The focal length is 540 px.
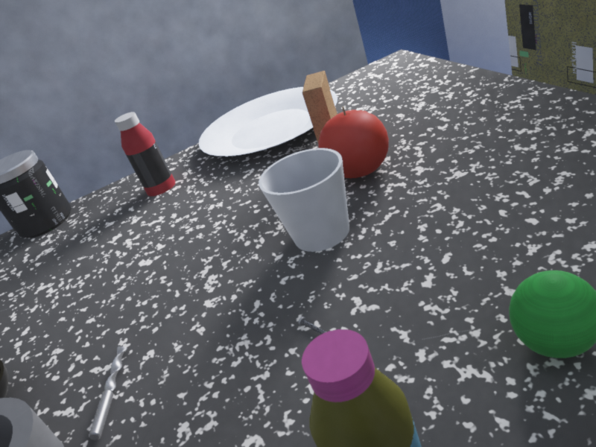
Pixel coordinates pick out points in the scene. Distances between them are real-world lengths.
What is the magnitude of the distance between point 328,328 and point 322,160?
0.187 m

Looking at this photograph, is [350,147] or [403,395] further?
[350,147]

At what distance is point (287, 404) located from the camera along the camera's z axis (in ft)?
1.301

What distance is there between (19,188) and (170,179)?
0.670ft

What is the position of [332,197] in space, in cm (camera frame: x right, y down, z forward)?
(3.3, -2.4, 51.1)

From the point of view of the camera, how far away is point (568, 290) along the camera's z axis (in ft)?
1.091

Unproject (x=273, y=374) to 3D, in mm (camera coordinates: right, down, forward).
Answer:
(-20, 119, 426)

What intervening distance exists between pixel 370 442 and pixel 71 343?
1.328ft

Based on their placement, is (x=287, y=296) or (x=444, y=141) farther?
(x=444, y=141)

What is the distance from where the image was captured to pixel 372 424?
0.235m

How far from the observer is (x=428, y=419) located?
352mm

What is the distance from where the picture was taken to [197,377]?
449 mm

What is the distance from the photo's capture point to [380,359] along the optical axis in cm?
40.5

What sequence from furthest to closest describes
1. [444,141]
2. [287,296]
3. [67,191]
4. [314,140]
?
[67,191]
[314,140]
[444,141]
[287,296]

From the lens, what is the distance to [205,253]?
1.994 ft

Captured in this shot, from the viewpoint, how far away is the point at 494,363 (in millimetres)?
372

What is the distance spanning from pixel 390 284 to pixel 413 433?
22.1 cm
